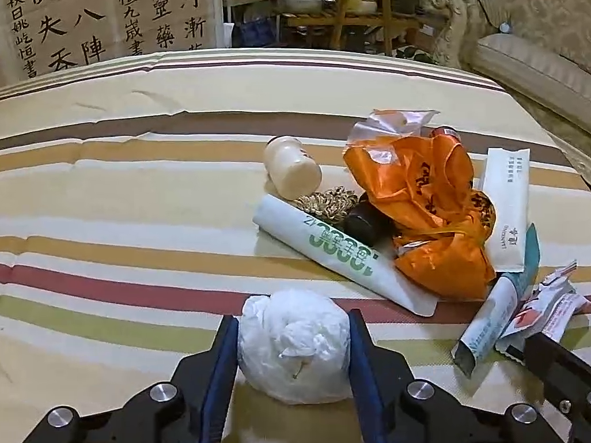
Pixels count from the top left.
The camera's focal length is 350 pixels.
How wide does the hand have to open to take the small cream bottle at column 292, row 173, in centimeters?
2.4 cm
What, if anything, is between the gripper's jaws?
A crumpled white ball that looks like paper or thin plastic is between the jaws.
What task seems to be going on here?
Picking up items from a table
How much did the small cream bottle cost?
The photo doesn't show a price for the bottle, so I can't tell.
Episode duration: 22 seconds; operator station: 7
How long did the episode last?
22 seconds
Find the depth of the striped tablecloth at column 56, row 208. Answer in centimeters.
18.6 cm
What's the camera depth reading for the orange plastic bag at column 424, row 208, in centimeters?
14.7 cm
